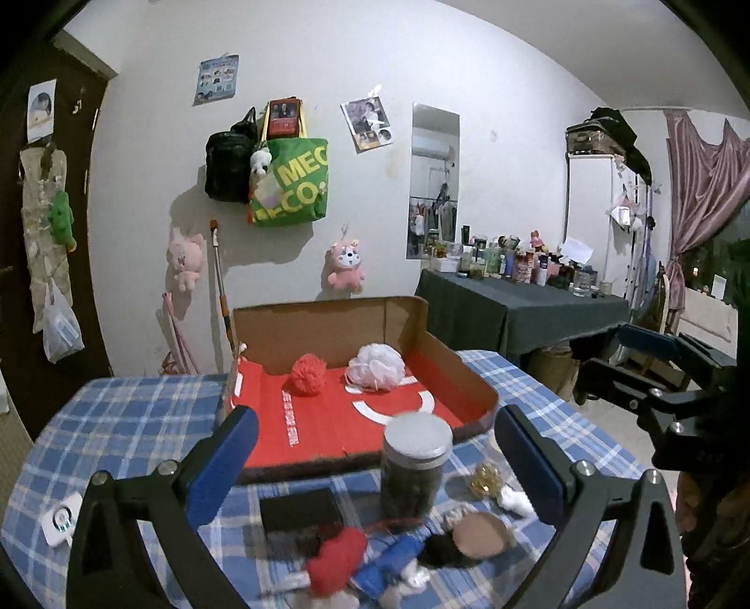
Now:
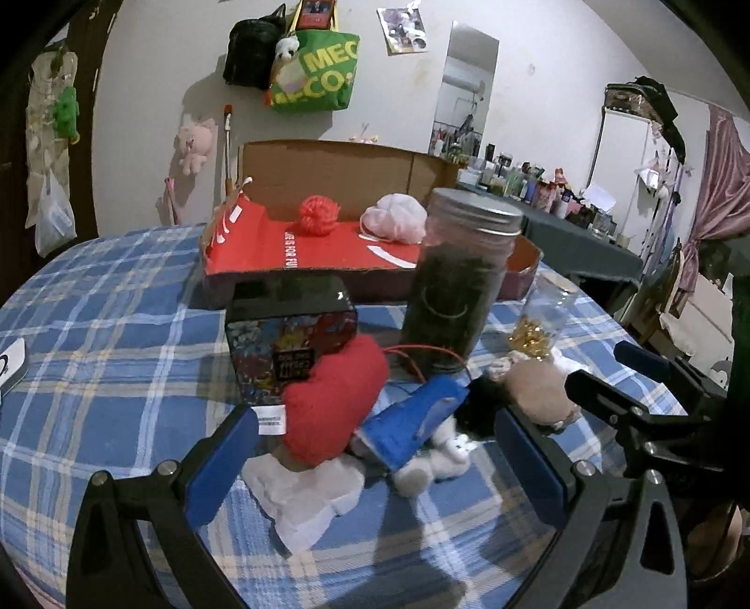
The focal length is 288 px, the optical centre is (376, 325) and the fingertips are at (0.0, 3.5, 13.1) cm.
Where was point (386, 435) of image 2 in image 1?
[368, 581]
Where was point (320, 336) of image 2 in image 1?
[322, 531]
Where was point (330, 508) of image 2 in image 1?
out of view
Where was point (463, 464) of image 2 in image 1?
[419, 589]
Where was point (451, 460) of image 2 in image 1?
[411, 588]
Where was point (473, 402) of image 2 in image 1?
[428, 551]
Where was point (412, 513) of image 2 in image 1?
out of view
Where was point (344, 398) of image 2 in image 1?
[341, 566]
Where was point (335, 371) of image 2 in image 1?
[335, 552]
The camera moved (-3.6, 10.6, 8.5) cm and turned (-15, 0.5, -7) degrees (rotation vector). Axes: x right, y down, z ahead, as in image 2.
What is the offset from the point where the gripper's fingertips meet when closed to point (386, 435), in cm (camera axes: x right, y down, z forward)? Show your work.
In image 1: (368, 581)
Lens distortion: too large to triangulate
Depth ~ 13.0 cm
Right of the camera ~ 0.5 cm
Down from the camera ~ 5.3 cm
From the fingertips = (right, down, depth) - fingertips = (0.5, 5.3, 13.0) - (0.0, 3.5, 13.1) = (0.5, 1.8, -0.1) cm
Between the fingers? maybe
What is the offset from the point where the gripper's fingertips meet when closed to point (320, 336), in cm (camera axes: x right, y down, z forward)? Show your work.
In image 1: (322, 531)
Lens distortion: too large to triangulate
Depth ~ 14.7 cm
Right of the camera = (x - centre x) * depth / focal length = (320 - 376) * 14.7 / 288 = -2.9 cm
Down from the camera = (y - centre y) * depth / focal length = (336 - 325) * 14.7 / 288 = 0.6 cm
From the fingertips = (right, down, depth) - fingertips = (-2.9, 0.6, 14.7) - (0.0, 3.5, 13.1) = (-2.9, -2.9, 1.6) cm
Between the fingers? no
